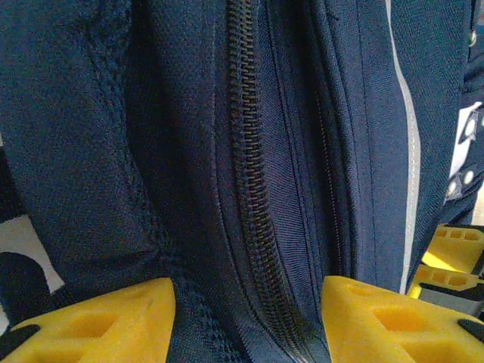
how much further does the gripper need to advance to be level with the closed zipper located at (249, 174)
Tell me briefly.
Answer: 9 millimetres more.
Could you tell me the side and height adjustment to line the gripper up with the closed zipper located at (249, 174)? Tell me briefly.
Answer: About 1 millimetre to the right and 37 millimetres up.
